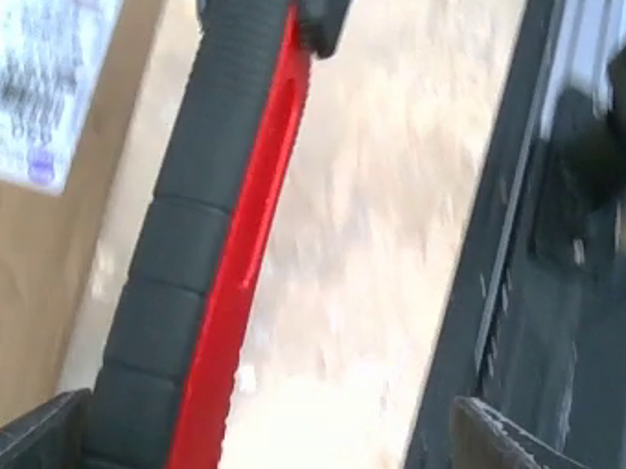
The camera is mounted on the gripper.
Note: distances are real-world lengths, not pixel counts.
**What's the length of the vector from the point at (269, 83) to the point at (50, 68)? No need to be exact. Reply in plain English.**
That's roughly 0.14m.

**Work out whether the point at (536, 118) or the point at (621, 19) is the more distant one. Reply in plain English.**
Farther: the point at (621, 19)

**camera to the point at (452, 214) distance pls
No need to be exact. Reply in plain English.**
Looks like 0.54m.

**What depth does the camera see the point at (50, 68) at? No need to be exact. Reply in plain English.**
Somewhere near 0.24m.

